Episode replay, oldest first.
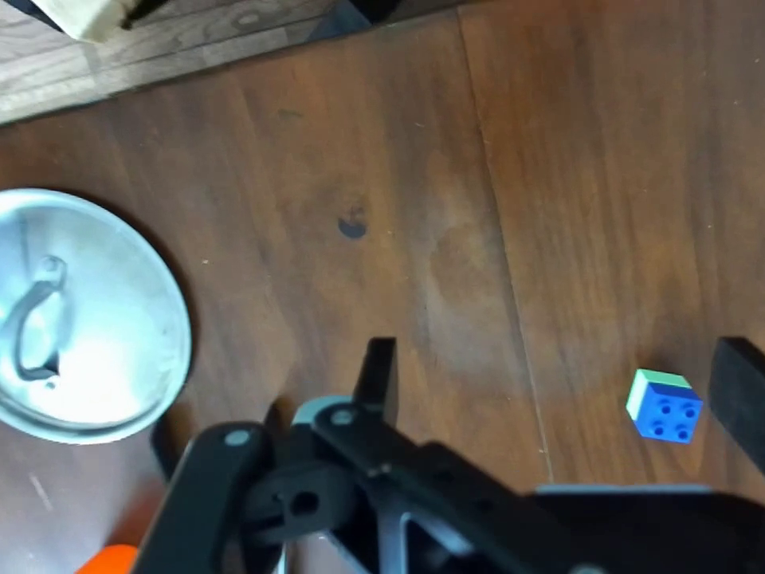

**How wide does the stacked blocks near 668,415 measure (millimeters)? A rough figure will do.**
50 mm

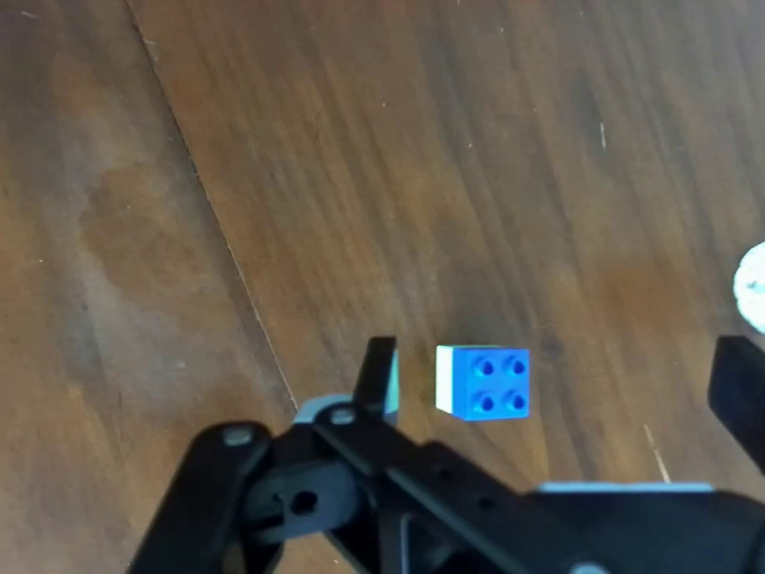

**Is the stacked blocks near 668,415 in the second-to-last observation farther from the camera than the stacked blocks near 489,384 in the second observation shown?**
Yes

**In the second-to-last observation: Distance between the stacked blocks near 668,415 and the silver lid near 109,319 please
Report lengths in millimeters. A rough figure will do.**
394 mm

